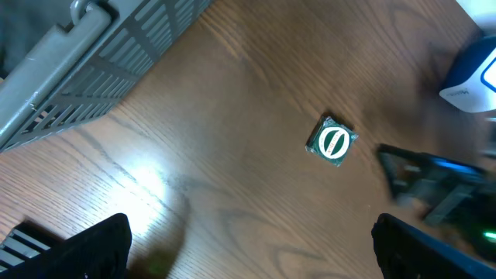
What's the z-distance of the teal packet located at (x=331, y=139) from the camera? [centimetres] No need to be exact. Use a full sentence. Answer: The teal packet located at (x=331, y=139) sits 41 centimeters from the camera.
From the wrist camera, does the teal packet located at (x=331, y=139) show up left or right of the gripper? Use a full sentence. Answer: To reach the teal packet located at (x=331, y=139), the hand has to go right.
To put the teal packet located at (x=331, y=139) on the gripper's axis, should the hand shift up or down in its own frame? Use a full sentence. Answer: For pointing at the teal packet located at (x=331, y=139), the required vertical shift in the tool frame is down.
